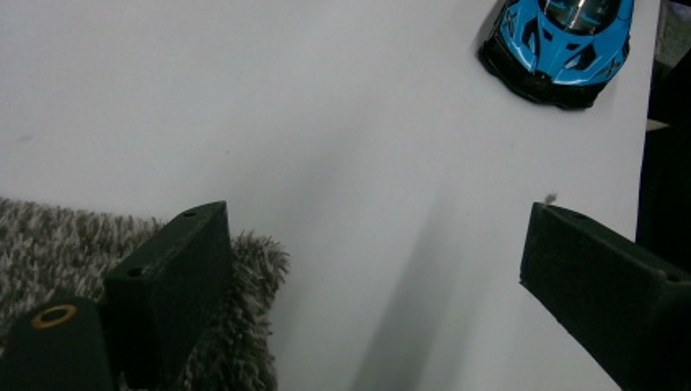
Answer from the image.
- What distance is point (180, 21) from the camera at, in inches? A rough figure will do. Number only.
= 7
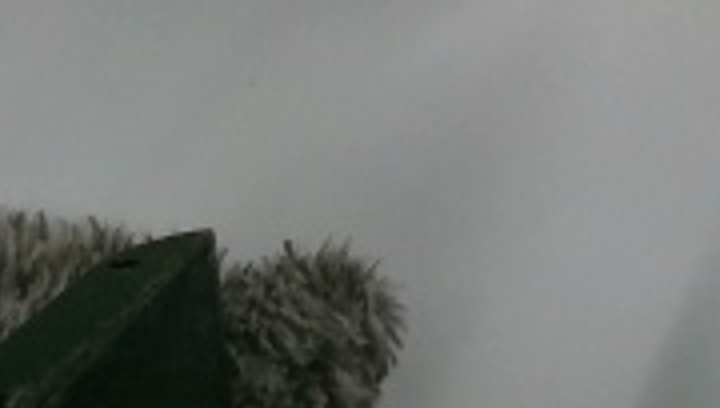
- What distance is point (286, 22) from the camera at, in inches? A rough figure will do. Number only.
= 7
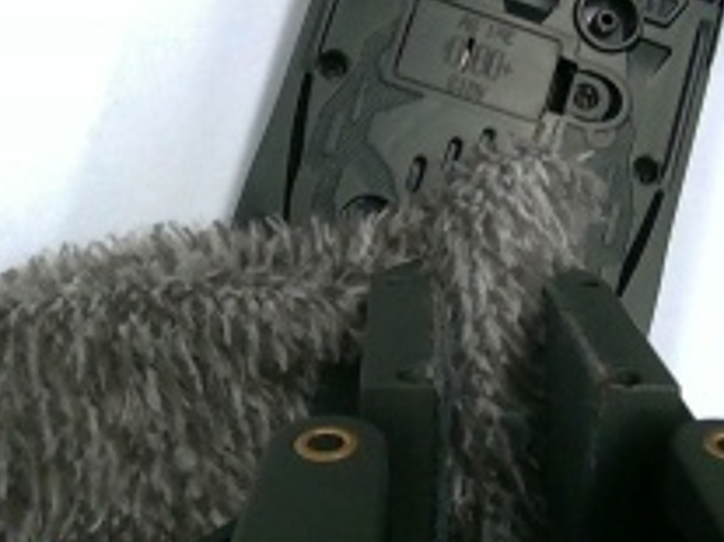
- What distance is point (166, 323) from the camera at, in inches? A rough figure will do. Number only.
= 4
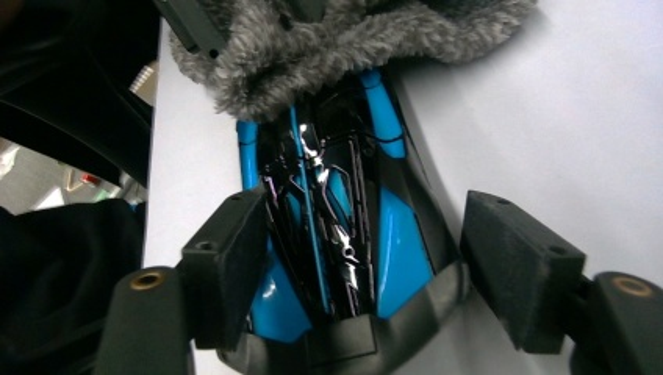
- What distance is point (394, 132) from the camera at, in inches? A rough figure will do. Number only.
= 4
